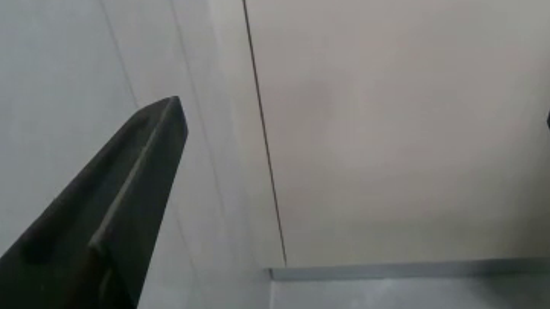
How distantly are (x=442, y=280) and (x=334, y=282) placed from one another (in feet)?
0.579

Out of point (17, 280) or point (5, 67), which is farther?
point (5, 67)

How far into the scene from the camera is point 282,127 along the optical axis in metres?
0.554

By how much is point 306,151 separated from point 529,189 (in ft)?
0.979

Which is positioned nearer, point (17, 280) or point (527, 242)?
point (17, 280)

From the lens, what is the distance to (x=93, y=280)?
3.34 inches

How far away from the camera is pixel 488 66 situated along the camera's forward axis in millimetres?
491

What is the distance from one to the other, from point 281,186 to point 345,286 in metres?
0.274

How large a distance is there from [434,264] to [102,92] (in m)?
0.653

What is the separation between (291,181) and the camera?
610 mm

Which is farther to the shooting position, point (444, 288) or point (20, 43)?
point (444, 288)

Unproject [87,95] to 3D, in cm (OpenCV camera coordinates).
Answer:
(-8.9, -2.9, 24.9)

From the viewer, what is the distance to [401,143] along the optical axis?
0.564m

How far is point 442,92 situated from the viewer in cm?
51.5

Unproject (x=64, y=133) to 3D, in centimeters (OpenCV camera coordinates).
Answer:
(-9.2, -1.0, 23.1)

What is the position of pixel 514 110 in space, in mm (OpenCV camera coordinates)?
(271, -50, 526)

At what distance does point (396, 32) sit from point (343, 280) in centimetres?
47.1

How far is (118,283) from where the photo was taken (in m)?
0.093

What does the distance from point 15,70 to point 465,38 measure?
0.407 meters

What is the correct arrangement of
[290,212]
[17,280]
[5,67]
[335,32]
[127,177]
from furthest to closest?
1. [290,212]
2. [335,32]
3. [5,67]
4. [127,177]
5. [17,280]

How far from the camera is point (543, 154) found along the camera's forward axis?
0.568 metres

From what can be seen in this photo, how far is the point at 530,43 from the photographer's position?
1.546 ft

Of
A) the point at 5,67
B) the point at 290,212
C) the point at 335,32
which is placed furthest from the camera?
the point at 290,212
